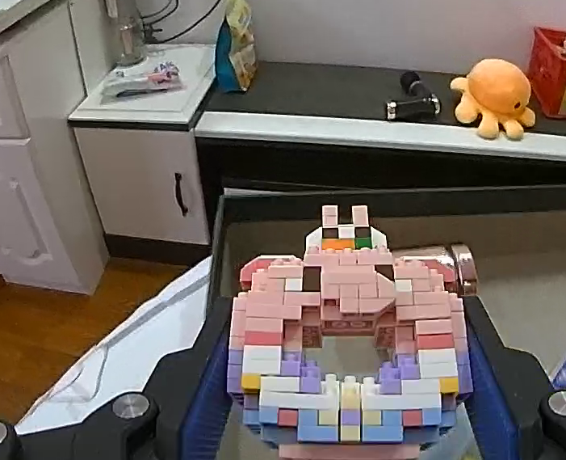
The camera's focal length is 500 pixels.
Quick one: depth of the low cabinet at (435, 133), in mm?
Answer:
983 mm
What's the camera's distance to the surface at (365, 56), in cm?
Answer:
123.4 cm
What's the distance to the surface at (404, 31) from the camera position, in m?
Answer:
1.174 m
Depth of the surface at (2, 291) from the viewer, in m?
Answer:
1.217 m
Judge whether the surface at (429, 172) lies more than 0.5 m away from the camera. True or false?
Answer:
true
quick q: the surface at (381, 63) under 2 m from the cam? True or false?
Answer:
true
